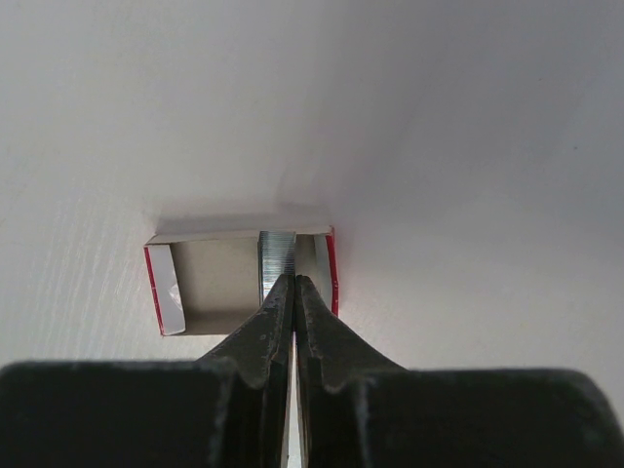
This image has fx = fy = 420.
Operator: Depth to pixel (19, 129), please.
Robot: About 5.7in
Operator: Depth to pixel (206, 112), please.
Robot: About 5.6in
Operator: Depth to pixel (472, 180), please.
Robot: About 5.8in
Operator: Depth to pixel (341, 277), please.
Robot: About 6.3in
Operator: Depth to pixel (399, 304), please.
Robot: About 6.4in
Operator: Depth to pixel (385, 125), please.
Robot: About 5.6in
